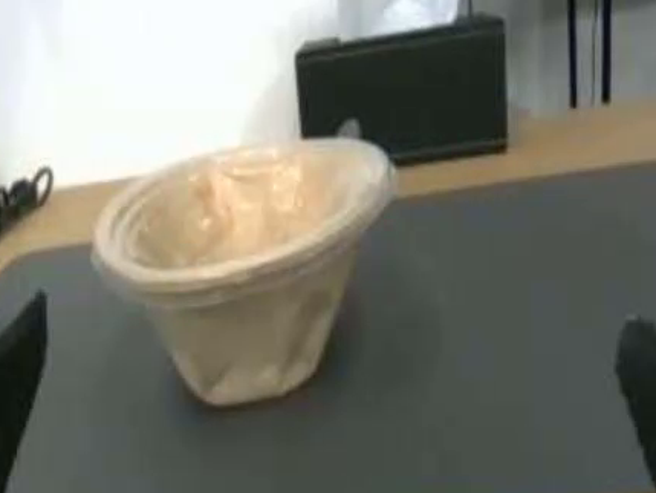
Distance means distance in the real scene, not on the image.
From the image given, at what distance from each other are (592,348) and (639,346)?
253mm

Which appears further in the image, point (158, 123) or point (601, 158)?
point (158, 123)

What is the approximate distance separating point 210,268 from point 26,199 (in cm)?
59.2

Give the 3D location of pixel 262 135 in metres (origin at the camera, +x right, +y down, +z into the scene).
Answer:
(-0.080, -0.098, 0.901)

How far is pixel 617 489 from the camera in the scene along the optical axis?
273mm

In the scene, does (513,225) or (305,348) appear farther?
(513,225)

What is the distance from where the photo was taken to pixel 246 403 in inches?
14.27

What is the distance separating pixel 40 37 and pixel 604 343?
744 millimetres

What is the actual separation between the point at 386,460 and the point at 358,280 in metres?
0.184

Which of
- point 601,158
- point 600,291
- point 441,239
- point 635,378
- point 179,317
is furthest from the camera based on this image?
point 601,158

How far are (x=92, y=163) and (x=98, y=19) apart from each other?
129mm

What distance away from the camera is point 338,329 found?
421 millimetres

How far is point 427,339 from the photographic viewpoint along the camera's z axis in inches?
15.52

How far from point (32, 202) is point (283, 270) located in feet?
2.003

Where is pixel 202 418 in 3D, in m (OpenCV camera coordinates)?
(-0.062, 0.063, 0.357)

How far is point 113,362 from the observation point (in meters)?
0.427

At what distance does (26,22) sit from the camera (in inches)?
34.88

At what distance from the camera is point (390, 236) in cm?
54.8

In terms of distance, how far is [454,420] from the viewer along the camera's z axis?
1.063ft

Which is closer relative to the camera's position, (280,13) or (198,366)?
(198,366)

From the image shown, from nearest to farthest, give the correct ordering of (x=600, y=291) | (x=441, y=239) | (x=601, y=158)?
(x=600, y=291), (x=441, y=239), (x=601, y=158)

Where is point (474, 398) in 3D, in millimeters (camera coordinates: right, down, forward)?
(65, 52, 336)

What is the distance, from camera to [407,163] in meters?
0.739
